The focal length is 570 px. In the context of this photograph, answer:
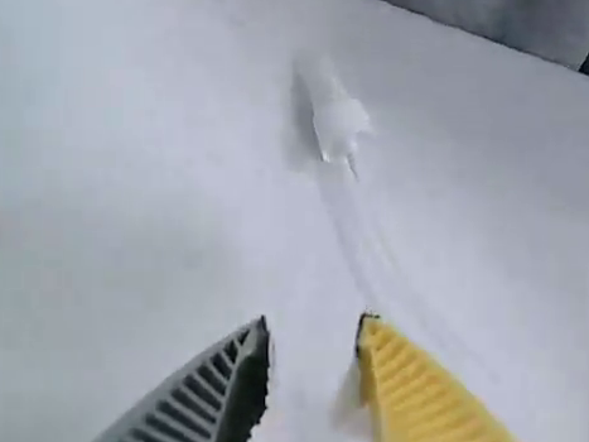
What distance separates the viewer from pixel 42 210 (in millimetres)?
208

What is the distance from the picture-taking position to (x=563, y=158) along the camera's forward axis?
0.241m

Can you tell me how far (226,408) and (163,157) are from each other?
140 mm

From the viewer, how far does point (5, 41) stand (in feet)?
0.773

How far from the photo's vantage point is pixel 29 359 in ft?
0.615

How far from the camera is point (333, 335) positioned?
7.90 inches

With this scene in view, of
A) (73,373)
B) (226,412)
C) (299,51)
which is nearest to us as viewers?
(226,412)

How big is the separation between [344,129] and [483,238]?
0.230 feet

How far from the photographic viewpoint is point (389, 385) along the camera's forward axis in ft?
0.337

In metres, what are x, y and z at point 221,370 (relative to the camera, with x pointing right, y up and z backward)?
(-0.014, -0.029, -0.111)

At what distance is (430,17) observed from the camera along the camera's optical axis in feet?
0.876

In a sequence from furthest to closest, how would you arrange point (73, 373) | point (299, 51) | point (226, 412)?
point (299, 51), point (73, 373), point (226, 412)

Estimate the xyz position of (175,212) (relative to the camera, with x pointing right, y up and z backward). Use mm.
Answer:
(-44, 3, -213)

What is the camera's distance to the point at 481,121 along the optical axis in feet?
0.802

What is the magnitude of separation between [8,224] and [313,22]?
5.93 inches

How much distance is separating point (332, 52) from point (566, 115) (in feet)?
0.351

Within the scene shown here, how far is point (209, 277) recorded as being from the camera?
0.672ft

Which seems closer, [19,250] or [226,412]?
[226,412]

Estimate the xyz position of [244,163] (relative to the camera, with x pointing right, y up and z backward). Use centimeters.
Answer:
(-2.0, 2.3, -22.4)

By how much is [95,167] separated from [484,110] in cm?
16.3

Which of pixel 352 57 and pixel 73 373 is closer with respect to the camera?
pixel 73 373

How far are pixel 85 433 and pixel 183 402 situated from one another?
10.0cm
